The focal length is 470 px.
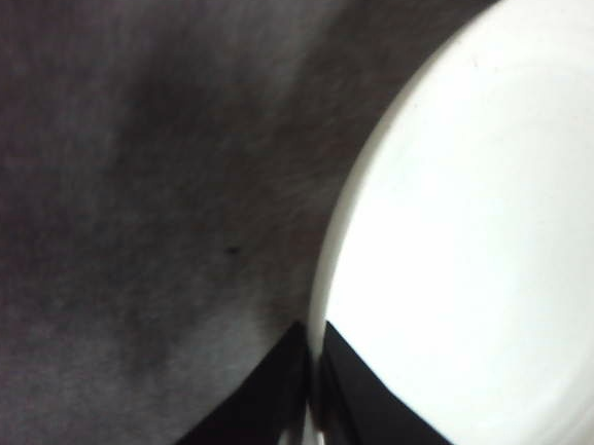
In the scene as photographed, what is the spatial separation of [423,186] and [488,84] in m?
0.036

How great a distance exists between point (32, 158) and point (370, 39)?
97 mm

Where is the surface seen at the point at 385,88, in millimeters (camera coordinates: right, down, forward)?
(28, -43, 149)

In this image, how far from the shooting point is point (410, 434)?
7.2 centimetres

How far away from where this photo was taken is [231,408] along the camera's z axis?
8.1 centimetres

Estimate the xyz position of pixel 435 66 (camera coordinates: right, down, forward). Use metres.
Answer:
(0.037, -0.042, 0.125)

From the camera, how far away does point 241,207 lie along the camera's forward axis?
0.433ft

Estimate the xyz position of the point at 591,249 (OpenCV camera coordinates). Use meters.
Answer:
(0.127, 0.012, 0.199)

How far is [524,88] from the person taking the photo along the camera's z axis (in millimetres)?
151

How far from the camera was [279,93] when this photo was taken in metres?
0.130

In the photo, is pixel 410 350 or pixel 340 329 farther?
pixel 410 350

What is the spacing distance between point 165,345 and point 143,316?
0.037ft

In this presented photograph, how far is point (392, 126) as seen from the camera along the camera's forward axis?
12.2 centimetres

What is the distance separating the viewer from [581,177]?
0.601 feet

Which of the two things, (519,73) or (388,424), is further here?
(519,73)

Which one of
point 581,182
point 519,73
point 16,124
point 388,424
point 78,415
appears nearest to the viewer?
point 388,424

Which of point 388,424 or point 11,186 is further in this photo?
point 11,186

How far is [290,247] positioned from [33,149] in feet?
0.236

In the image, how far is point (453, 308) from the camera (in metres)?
0.167

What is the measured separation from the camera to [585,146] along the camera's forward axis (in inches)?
7.02

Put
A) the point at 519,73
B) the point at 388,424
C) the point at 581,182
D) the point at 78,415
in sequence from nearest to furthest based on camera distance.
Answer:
the point at 388,424 → the point at 78,415 → the point at 519,73 → the point at 581,182

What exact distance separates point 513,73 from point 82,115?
0.123 meters

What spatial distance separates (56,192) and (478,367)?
0.156 m
